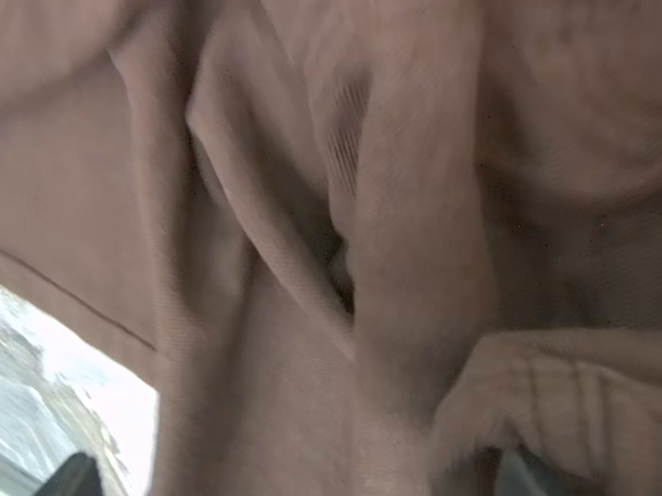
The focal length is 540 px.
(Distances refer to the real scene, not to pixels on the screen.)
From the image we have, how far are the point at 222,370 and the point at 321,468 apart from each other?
0.05m

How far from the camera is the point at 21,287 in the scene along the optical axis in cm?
27.3

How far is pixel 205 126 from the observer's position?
18.6 centimetres

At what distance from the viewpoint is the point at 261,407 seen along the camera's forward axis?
21.8 centimetres

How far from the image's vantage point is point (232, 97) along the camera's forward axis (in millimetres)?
186

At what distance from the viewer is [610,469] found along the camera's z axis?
9.2cm

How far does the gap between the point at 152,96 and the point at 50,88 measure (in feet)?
0.28

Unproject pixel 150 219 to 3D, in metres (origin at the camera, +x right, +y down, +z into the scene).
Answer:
(-0.070, -0.011, 0.204)

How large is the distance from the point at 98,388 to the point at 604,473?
0.756 ft

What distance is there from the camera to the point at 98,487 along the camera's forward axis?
0.315ft

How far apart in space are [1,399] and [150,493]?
13.0 cm

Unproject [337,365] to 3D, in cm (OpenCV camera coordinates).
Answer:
(0.1, 4.0, 21.1)

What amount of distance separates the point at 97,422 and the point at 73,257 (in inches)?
2.92

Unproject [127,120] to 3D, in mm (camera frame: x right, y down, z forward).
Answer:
(-93, -55, 234)

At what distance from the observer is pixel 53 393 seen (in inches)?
10.75

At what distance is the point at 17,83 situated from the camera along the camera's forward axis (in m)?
0.25

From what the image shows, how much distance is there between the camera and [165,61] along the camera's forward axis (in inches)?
7.83

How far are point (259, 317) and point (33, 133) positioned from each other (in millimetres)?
152

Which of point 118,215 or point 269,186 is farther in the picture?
point 118,215
